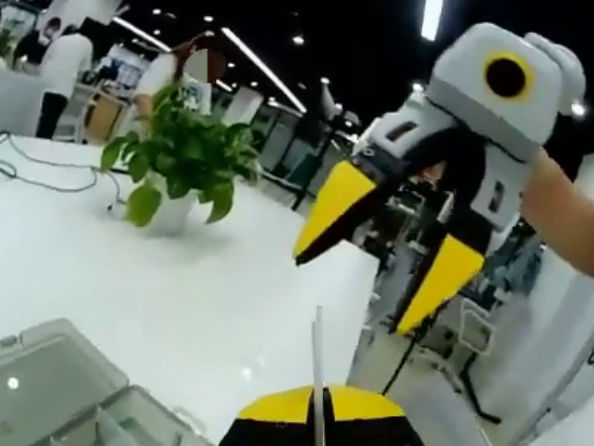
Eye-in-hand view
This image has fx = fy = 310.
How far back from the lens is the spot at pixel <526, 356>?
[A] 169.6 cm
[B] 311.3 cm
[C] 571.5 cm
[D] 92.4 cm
[A]
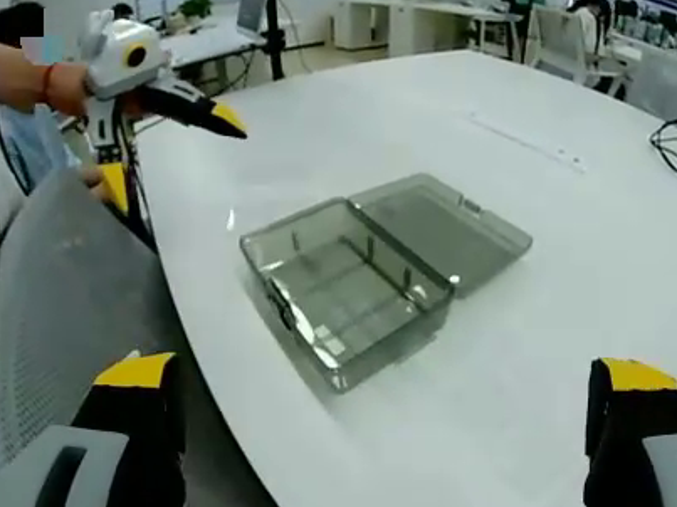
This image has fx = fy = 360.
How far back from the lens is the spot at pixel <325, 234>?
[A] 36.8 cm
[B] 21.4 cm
[A]
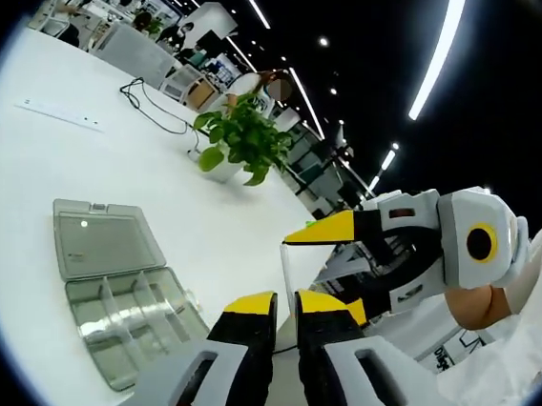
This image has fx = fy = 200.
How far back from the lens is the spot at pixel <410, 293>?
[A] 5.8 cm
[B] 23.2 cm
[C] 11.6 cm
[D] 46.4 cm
[C]
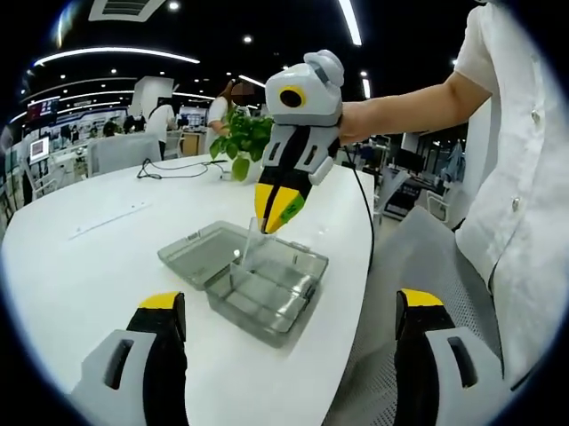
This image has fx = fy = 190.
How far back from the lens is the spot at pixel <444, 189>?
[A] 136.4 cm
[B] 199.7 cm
[B]
